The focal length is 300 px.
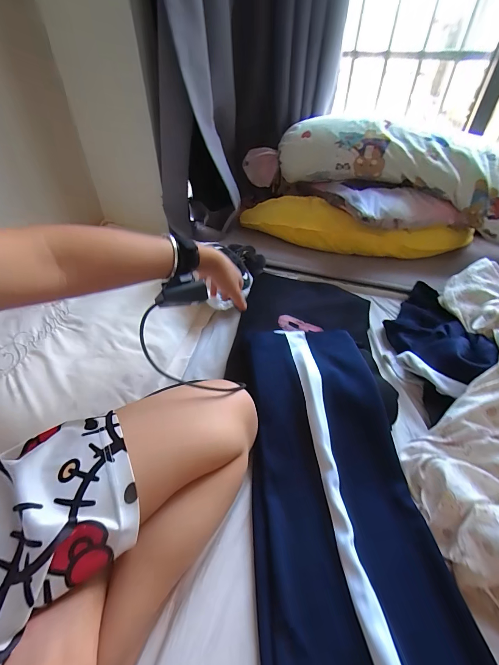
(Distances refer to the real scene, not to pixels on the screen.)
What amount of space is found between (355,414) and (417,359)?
0.568ft

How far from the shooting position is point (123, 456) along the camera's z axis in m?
0.342

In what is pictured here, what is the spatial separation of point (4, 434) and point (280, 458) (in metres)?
0.413

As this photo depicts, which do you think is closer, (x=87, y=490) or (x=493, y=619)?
(x=87, y=490)

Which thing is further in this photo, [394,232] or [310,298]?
[394,232]

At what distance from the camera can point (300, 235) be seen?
34.86 inches

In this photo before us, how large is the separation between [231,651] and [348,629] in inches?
5.08

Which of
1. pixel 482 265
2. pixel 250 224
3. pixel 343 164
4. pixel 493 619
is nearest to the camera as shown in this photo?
pixel 493 619

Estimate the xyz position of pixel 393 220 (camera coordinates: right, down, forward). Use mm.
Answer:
(364, -283, 761)

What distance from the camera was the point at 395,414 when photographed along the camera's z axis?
1.697ft

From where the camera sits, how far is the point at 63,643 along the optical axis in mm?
270

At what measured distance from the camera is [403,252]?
2.760ft

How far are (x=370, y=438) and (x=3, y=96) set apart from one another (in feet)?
4.170

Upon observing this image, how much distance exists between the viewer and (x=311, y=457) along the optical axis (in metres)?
0.449

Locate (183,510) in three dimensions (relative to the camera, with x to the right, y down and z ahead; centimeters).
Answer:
(-7.8, 21.0, 35.7)

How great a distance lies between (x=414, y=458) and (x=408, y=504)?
69 mm

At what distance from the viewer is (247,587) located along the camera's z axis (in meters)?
0.366

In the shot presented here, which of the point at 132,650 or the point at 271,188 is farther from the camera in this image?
the point at 271,188

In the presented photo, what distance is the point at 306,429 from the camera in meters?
0.466

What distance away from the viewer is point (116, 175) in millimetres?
1188

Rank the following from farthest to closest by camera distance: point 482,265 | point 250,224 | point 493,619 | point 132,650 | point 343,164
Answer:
1. point 250,224
2. point 343,164
3. point 482,265
4. point 493,619
5. point 132,650

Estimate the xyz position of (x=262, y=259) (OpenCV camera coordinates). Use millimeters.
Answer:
(35, -195, 807)

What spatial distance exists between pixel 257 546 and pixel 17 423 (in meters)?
0.394
